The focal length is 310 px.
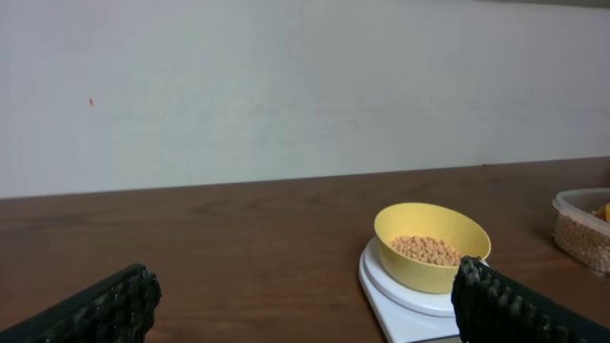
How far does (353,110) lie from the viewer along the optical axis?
24.91 inches

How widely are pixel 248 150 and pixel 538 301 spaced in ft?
1.884

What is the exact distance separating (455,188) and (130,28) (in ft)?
2.180

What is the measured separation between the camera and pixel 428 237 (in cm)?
38.6

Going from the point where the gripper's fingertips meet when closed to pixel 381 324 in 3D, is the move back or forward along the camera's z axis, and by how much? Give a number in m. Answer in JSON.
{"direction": "forward", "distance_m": 0.208}

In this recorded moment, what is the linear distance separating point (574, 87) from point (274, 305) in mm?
859

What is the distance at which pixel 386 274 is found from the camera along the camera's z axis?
13.22 inches

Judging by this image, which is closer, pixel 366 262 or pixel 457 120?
pixel 366 262

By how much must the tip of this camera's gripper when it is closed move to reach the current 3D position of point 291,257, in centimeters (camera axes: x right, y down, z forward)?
(-2.1, 8.2, 32.2)

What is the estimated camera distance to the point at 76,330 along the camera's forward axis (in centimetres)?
6.3

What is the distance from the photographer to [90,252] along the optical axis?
1.348ft

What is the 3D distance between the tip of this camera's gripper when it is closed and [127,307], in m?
0.049

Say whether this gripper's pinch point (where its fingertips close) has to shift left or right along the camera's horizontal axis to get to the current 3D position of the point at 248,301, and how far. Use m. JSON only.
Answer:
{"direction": "left", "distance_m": 0.065}

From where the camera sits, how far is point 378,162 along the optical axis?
0.691m

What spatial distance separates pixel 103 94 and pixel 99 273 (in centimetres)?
30.7

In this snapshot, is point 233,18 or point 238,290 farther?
point 233,18

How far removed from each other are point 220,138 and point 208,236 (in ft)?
0.689

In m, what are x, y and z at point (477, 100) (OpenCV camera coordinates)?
(0.382, -0.160, 0.691)

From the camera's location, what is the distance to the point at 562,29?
673 mm

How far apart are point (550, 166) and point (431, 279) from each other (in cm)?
71.1

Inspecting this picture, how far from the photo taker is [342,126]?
639 millimetres

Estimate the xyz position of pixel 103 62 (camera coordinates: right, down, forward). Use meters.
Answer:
(-0.335, -0.179, 0.502)

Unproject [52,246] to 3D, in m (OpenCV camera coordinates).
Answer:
(-0.350, 0.103, 0.421)

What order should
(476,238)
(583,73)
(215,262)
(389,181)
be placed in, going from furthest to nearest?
(583,73), (389,181), (215,262), (476,238)

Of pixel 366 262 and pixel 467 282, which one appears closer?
pixel 467 282

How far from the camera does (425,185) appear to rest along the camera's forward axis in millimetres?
645

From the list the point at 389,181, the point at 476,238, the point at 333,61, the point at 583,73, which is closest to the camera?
the point at 476,238
